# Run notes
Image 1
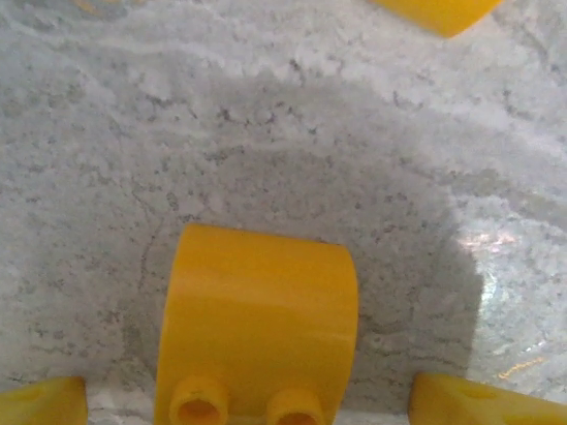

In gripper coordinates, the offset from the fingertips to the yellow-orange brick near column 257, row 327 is 0.00 meters right, 0.03 meters up and 0.01 meters back.
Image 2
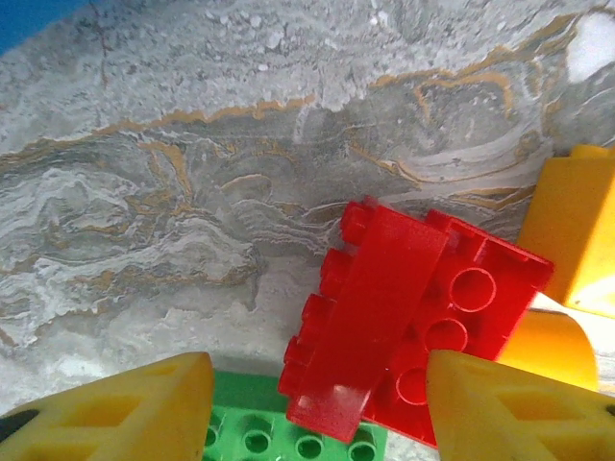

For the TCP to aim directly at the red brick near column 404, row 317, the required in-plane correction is 0.02 meters right and 0.01 meters up.
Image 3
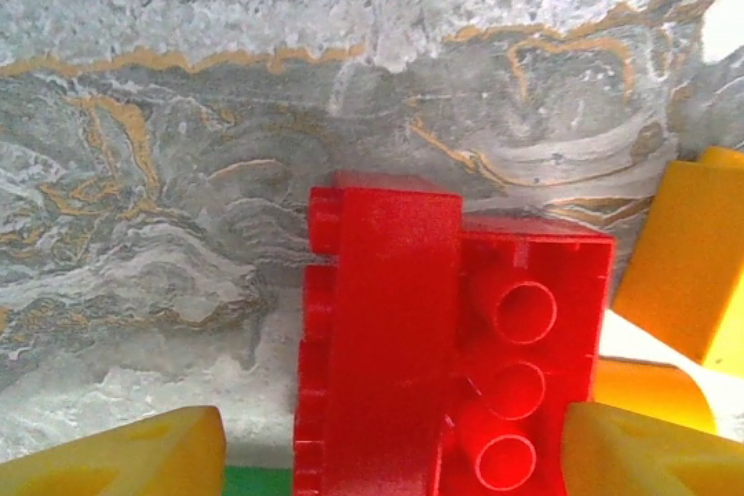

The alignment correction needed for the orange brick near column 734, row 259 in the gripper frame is 0.06 meters right and 0.02 meters up.
